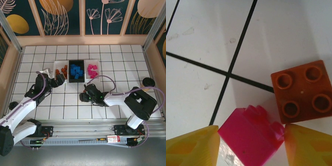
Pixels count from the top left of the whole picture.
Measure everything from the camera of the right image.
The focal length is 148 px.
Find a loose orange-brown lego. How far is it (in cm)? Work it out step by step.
Position in the image: (304, 91)
Edges: (297, 65), (311, 119)
Size in pixels = sqrt((311 - 297)^2 + (119 - 65)^2) = 56 px
Real size: about 3.0 cm
Depth = focal length * real size / size in pixels = 148 * 3.0 / 56 = 7.9 cm
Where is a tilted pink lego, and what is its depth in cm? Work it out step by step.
Position in the image: (244, 145)
Edges: (230, 114), (272, 153)
Size in pixels = sqrt((272 - 230)^2 + (153 - 114)^2) = 57 px
Real size: about 3.4 cm
Depth = focal length * real size / size in pixels = 148 * 3.4 / 57 = 8.8 cm
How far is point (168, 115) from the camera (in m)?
0.15
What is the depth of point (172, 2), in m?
0.17
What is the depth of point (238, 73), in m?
0.12
